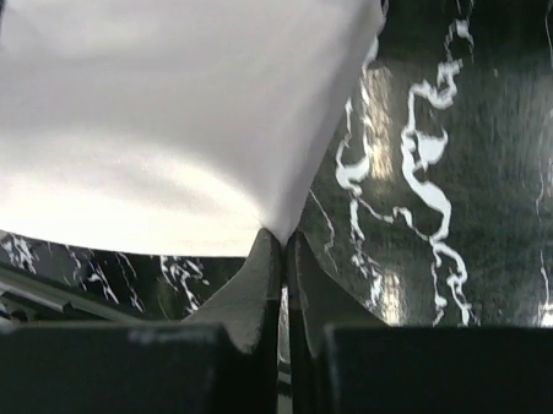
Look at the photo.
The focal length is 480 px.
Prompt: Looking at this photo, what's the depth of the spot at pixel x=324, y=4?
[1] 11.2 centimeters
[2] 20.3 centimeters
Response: 2

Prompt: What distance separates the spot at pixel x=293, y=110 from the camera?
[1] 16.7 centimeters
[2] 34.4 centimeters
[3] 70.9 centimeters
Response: 1

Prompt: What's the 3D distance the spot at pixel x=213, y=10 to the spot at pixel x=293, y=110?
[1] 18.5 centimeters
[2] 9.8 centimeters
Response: 2

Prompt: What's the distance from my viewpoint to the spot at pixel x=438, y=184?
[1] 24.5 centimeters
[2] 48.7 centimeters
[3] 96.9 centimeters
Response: 1

